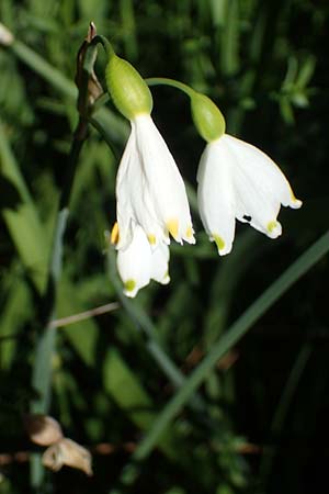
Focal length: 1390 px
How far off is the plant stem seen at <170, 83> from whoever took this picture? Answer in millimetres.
180 millimetres
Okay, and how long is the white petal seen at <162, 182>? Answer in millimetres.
16 millimetres
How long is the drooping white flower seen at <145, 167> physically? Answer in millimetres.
25 millimetres
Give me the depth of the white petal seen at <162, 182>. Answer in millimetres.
172 millimetres
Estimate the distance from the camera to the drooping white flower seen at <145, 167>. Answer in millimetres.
173 millimetres
